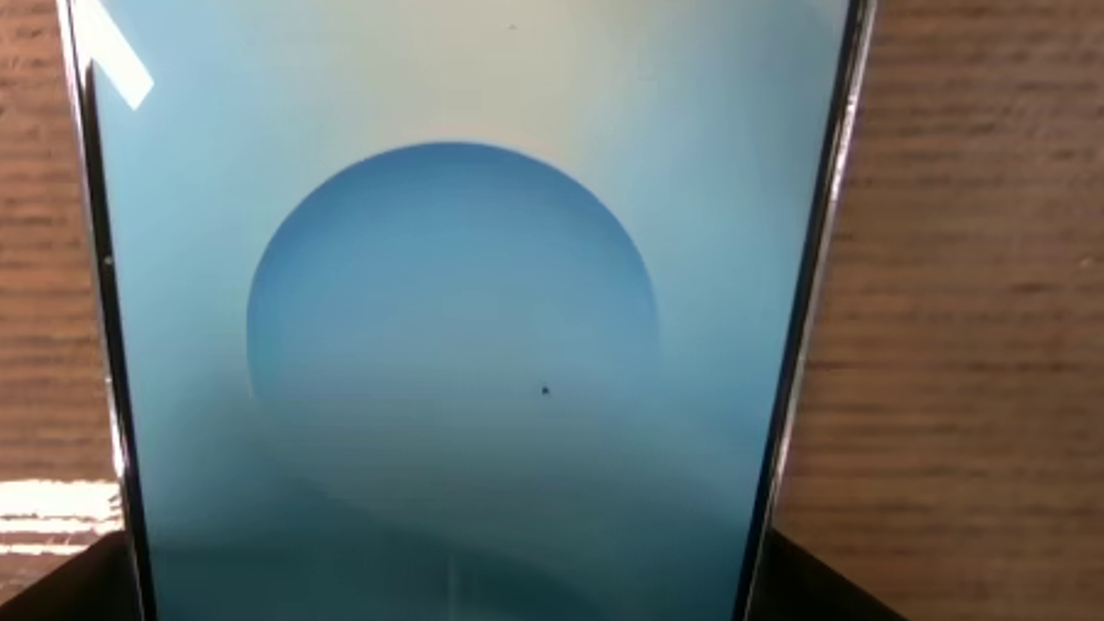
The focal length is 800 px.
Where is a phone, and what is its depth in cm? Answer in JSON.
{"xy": [467, 74], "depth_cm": 7.3}
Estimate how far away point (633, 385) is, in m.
0.082
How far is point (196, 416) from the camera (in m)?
0.084
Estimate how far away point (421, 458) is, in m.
0.085
